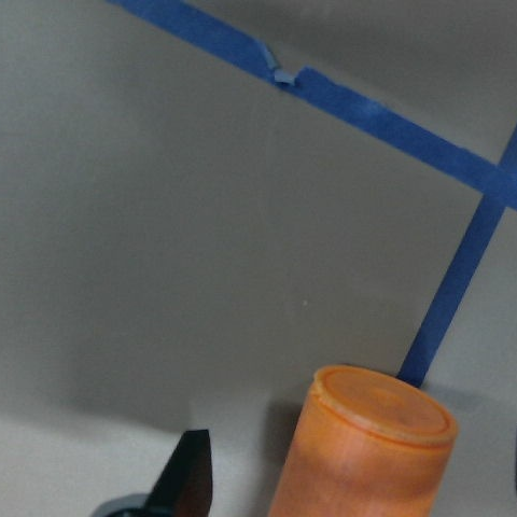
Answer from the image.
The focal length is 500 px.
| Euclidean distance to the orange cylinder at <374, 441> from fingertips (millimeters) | 38 |
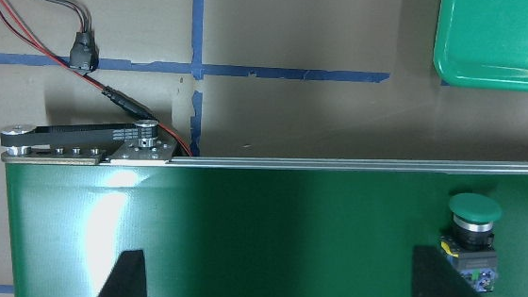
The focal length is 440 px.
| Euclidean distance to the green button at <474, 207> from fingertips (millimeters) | 270 |
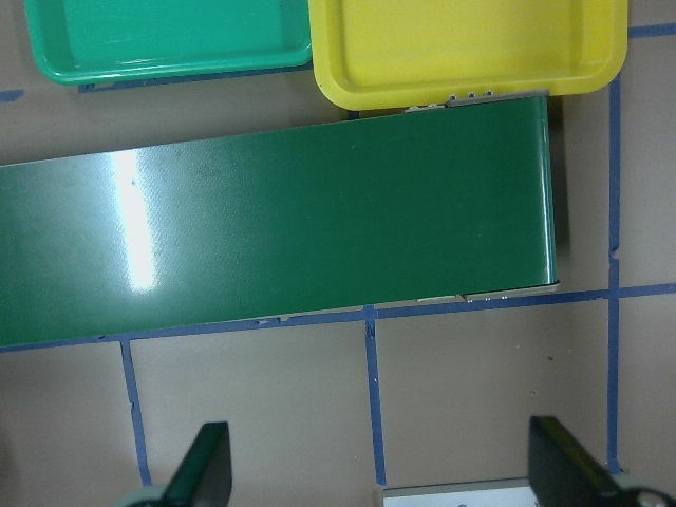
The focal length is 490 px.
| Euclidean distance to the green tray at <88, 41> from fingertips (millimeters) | 445 |
